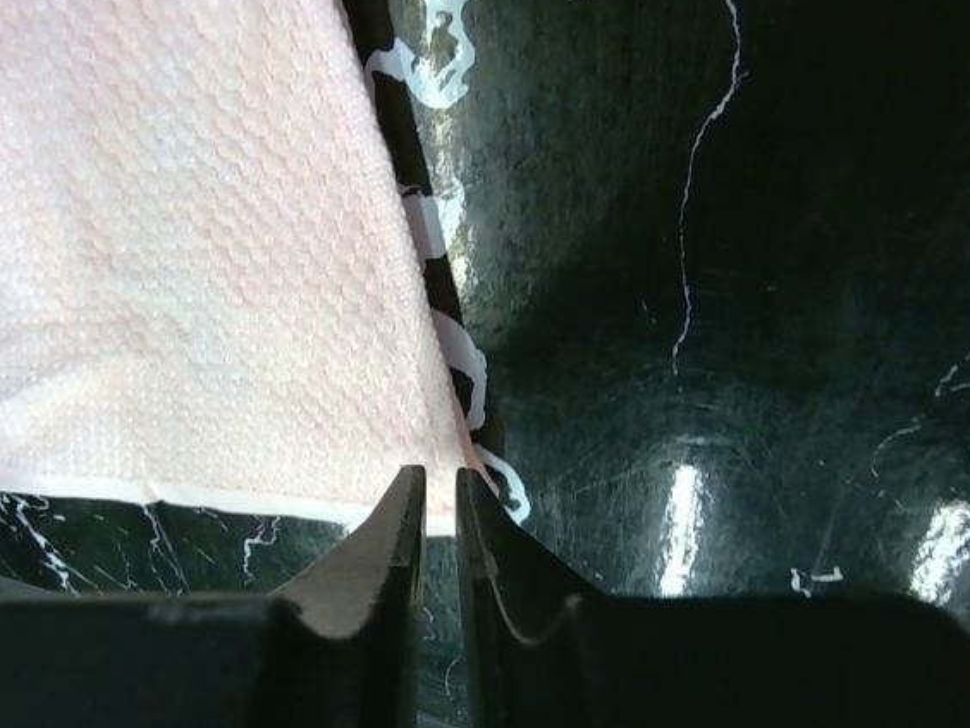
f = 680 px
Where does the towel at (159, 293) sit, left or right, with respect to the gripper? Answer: Left, no doubt.
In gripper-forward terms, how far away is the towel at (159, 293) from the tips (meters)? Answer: About 0.047 meters, forward only.
